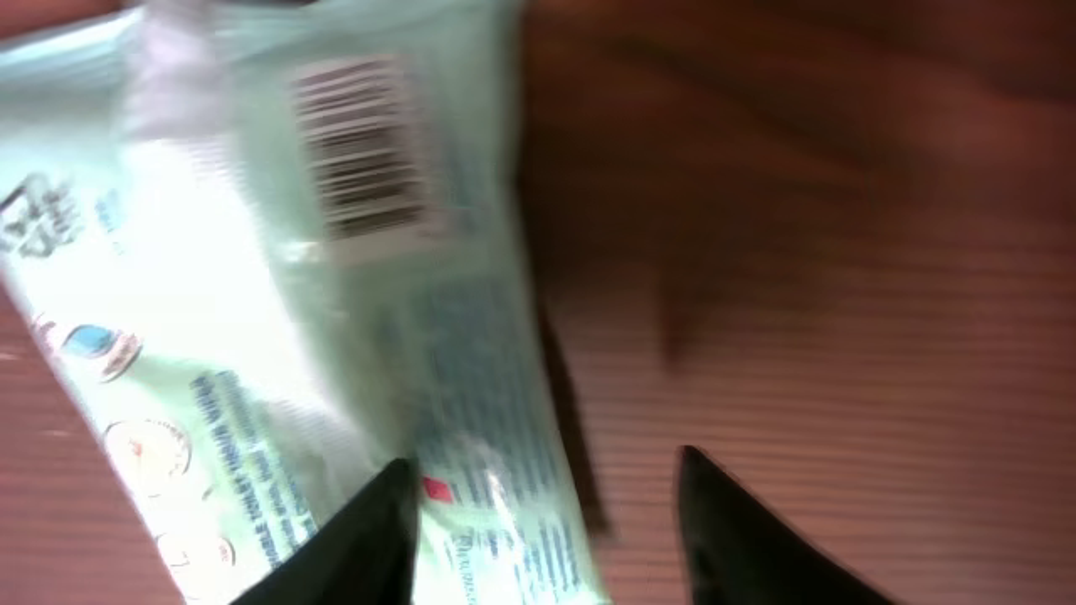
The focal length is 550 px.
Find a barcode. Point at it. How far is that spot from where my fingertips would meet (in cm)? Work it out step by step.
Where the fingertips would meet: pixel (531, 500), depth ≈ 9.5 cm
Barcode: pixel (353, 103), depth ≈ 8.9 cm
Forward = object depth − fingertip depth = 8.9 − 9.5 = -0.6 cm
Right of the fingertips ≈ -2.9 cm
Down from the fingertips ≈ -6.7 cm
Total distance = √(forward² + right² + down²) = √((-0.6)² + (-2.9)² + (-6.7)²) = 7.3 cm
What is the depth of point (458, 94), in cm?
9.2
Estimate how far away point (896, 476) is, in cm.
12.8
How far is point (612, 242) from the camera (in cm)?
10.4
